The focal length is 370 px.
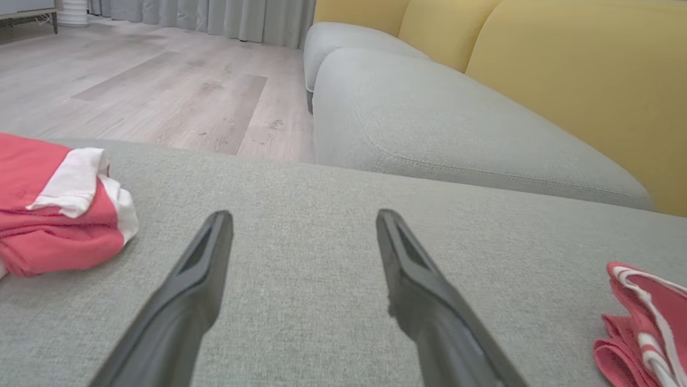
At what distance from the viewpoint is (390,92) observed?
85.3 centimetres

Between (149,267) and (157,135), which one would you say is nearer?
(149,267)

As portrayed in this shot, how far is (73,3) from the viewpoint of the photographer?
2389mm

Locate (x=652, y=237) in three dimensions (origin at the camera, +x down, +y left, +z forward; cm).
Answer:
(4.5, -31.8, 40.5)

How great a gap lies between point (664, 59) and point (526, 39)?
52.3 cm

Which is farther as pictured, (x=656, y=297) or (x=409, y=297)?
(x=656, y=297)

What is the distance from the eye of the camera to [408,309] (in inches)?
3.31

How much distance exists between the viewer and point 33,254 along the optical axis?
6.74 inches

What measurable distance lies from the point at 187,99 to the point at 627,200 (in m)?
1.575

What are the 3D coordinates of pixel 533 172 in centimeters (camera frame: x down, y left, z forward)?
(-3.6, -31.5, 64.7)

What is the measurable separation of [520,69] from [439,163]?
2.748ft

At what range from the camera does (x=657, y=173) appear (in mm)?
757

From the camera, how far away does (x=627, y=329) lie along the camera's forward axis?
9.17 inches

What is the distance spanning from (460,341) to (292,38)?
3.706m

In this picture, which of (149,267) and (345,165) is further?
(345,165)

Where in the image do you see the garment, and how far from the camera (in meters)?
(685, 349), 0.210 meters

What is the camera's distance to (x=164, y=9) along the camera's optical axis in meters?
3.148

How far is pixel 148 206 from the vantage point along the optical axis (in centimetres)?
26.5
